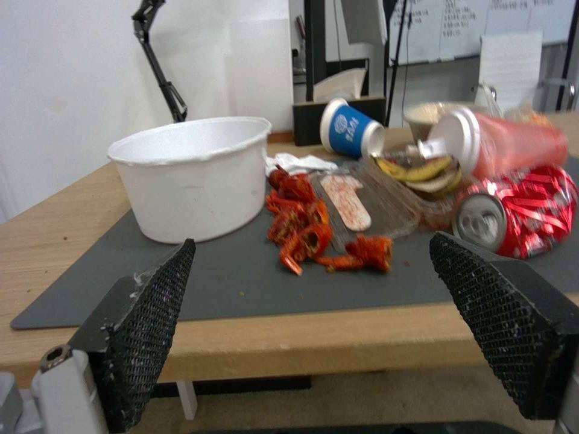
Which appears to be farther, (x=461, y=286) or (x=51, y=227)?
(x=51, y=227)

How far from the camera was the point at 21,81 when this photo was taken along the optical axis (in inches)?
31.45

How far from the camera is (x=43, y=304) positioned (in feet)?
0.986

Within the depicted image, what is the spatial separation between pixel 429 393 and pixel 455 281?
1.199m

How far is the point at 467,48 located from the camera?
238.1 cm

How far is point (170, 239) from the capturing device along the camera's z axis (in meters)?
0.375

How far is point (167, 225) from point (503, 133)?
0.459m

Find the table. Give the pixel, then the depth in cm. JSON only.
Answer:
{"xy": [53, 223], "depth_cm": 47.4}

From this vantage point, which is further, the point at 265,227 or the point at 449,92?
the point at 449,92

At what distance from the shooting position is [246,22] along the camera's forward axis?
2.326 feet

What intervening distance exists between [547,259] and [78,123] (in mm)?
1061

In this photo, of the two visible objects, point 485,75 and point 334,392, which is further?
point 485,75

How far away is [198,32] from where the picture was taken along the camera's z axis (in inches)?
29.26

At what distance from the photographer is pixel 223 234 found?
38.1cm

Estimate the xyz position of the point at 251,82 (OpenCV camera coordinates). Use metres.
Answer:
(-0.099, -0.272, 0.769)

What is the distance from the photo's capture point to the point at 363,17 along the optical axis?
143.4cm

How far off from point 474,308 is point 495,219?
20.4 cm

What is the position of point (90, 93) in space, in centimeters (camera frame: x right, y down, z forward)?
(-55.6, -26.9, 81.5)
